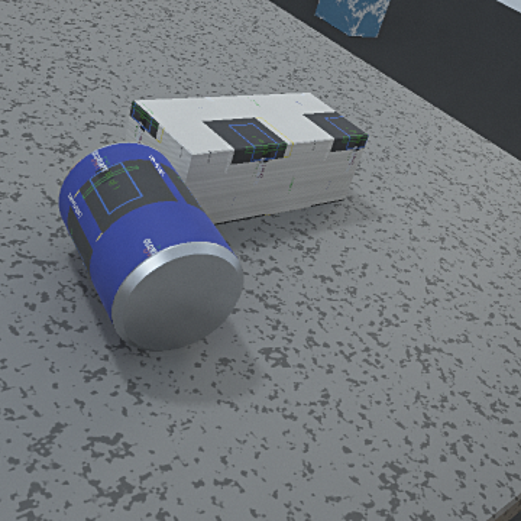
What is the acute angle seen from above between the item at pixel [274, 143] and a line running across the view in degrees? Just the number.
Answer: 39
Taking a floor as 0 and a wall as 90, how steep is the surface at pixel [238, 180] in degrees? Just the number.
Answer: 90
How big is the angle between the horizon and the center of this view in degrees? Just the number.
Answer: 33
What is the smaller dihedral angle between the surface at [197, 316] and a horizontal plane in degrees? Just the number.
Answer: 90
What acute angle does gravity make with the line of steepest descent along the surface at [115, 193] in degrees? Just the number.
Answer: 54
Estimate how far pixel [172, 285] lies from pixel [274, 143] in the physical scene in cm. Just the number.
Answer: 18
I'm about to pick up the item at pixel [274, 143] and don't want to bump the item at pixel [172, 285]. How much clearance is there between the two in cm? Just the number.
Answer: 1
